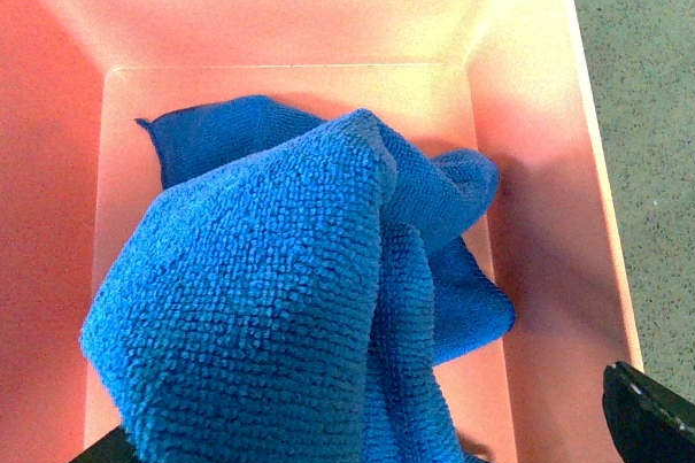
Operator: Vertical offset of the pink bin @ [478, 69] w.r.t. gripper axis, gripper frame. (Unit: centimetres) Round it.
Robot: up: 4
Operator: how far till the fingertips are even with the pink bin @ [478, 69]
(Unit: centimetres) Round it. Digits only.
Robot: 20
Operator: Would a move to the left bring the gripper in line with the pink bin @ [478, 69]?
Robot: no
